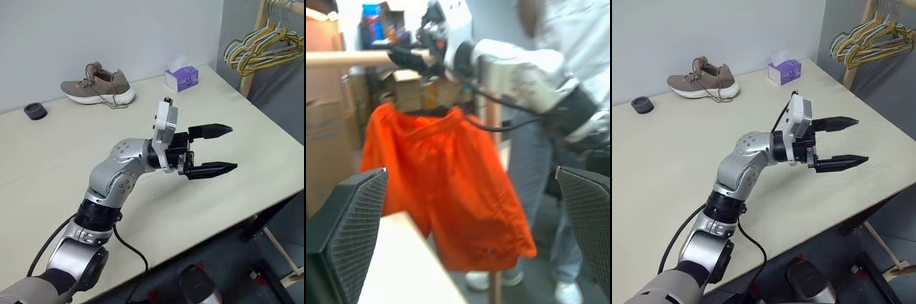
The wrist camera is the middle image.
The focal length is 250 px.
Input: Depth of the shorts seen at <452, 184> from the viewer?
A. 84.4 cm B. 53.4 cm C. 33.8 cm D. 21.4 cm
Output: B
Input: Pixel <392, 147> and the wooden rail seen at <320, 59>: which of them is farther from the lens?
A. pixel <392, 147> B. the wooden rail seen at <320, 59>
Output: A
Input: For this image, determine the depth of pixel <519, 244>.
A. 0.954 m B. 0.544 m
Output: B
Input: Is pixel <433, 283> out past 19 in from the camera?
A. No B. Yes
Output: A
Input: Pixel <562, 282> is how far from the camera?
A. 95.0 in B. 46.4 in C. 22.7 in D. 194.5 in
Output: B
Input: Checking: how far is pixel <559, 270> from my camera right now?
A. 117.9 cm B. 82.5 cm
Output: A
